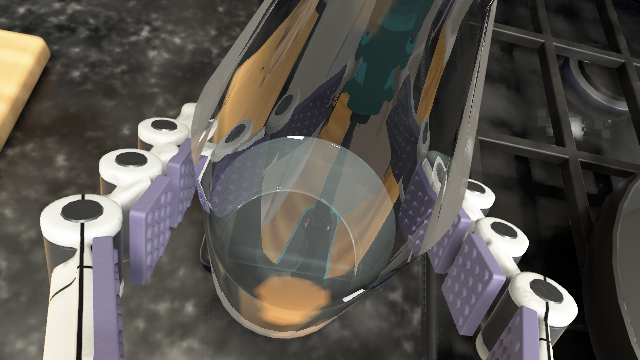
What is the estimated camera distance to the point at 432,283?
28.6 centimetres

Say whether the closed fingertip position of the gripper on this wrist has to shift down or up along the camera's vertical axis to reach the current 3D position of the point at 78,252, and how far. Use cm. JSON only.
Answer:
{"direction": "down", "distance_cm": 1.7}

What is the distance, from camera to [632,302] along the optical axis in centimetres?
26.4

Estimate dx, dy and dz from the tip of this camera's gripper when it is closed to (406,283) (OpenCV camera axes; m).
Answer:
(0.061, 0.075, 0.132)

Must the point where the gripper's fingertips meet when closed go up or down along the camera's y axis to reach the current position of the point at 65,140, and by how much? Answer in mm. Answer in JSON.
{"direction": "up", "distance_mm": 24}

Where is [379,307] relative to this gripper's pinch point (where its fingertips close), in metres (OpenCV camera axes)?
(0.040, 0.088, 0.121)

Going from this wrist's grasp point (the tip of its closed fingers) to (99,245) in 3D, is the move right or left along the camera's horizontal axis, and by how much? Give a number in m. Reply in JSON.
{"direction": "left", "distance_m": 0.042}

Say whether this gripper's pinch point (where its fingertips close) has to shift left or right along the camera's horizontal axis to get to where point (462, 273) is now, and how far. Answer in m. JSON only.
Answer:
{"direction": "right", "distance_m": 0.040}

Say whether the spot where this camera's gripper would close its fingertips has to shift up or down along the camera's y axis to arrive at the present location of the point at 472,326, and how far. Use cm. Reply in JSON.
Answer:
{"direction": "down", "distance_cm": 4.2}

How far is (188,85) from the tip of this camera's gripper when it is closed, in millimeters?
215

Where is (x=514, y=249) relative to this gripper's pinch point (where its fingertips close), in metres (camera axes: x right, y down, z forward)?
(0.054, 0.022, -0.038)

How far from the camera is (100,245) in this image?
79 millimetres

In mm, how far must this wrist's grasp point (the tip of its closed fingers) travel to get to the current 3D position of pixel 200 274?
147

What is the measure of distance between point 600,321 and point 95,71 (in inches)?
14.83

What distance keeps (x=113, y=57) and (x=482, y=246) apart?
319 mm

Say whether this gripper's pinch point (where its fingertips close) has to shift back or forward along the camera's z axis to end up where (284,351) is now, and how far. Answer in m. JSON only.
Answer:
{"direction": "forward", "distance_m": 0.097}

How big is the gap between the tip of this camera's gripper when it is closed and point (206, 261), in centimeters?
13.3

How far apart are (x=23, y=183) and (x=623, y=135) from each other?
1.648 feet

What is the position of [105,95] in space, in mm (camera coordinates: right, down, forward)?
(-161, -63, 305)

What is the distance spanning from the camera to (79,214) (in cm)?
8.3
